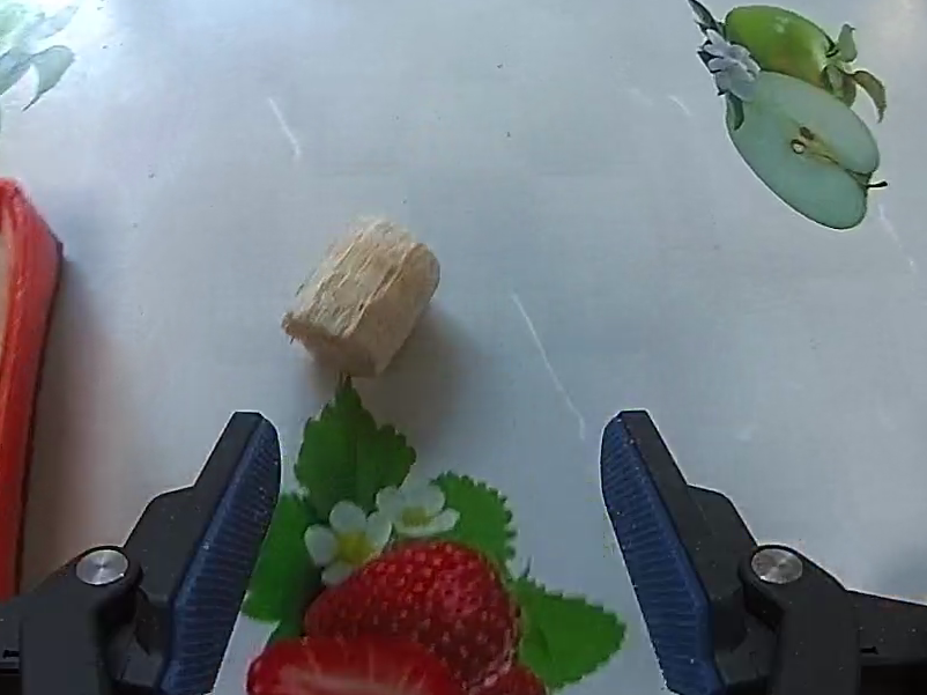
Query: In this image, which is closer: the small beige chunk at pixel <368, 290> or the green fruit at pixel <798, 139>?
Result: It looks like the small beige chunk is nearer.
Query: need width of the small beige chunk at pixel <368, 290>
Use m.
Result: That'd be about 0.02 m.
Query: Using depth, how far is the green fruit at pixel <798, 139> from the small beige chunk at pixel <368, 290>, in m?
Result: The distance is about 0.14 m.
